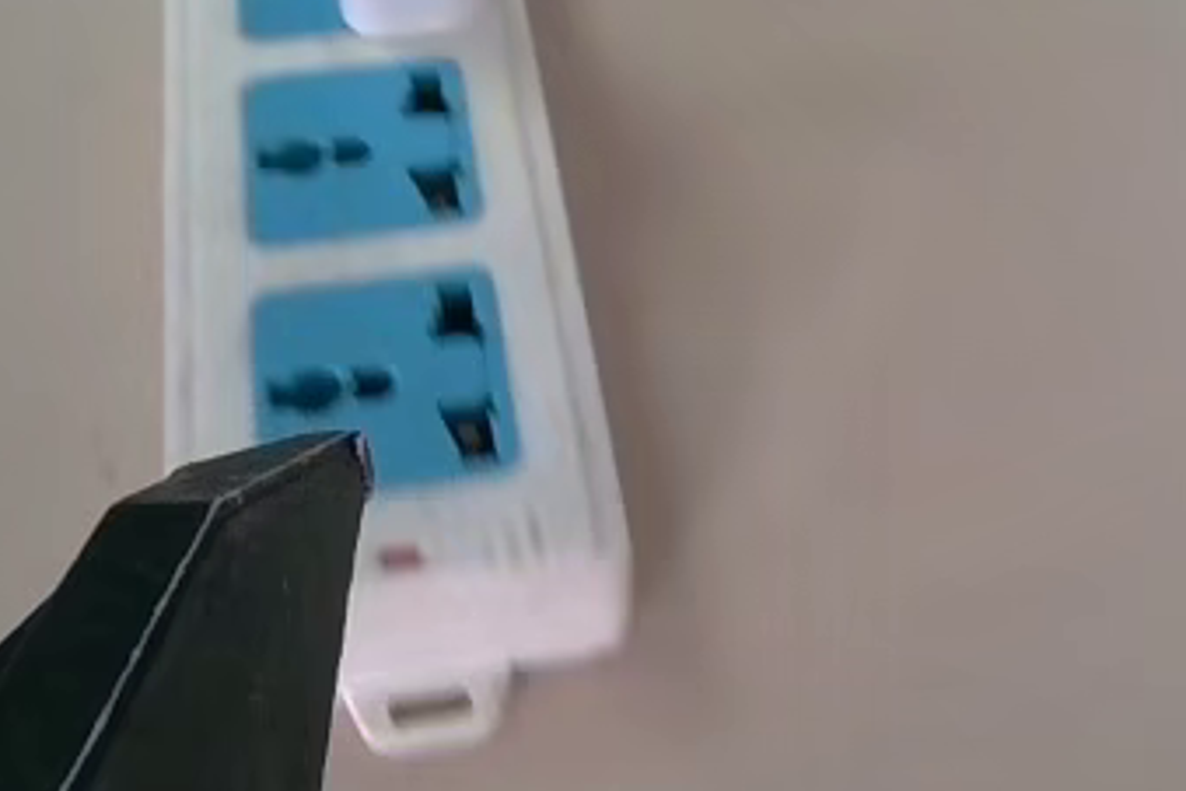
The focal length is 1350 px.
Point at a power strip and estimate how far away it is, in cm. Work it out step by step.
Pixel: (372, 274)
Endpoints: (166, 284), (561, 207)
Size in pixels = sqrt((561 - 166)**2 + (284 - 207)**2) = 402 px
Real size ~ 5.5 cm
Distance from the camera = focal length * real size / size in pixels = 1350 * 5.5 / 402 = 18.5 cm
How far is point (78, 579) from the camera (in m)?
0.070
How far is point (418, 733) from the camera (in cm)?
18.8
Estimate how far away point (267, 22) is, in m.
0.206
